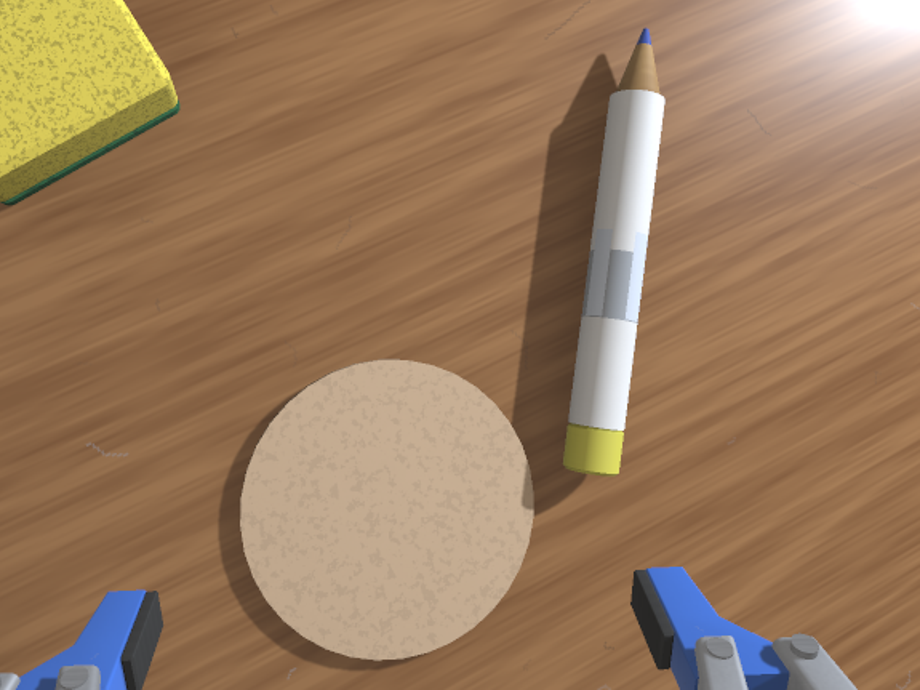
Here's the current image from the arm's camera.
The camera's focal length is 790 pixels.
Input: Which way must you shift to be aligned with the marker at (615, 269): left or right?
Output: The marker at (615, 269)? right.
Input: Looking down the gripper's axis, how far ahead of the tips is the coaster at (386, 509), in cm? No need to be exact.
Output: I'd say 7 cm.
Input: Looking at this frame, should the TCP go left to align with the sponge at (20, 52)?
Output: yes
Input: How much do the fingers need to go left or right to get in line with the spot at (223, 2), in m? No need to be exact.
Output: 0.05 m left to line up with the spot at (223, 2).
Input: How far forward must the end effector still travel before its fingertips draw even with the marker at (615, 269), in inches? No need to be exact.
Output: About 4 in along the axis.
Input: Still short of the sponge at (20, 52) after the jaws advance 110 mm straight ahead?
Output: no
